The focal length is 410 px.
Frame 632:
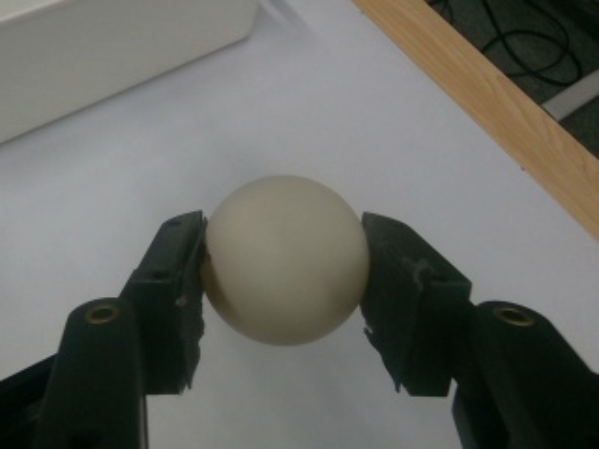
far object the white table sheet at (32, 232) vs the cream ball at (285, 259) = the white table sheet
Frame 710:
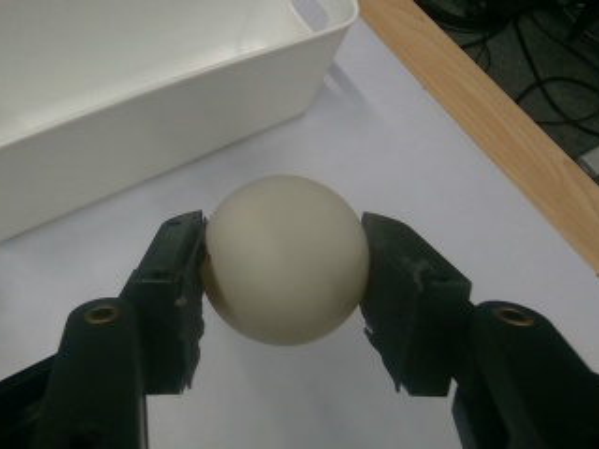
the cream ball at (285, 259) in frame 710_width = 3.5 cm
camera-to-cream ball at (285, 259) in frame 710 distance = 8.7 cm
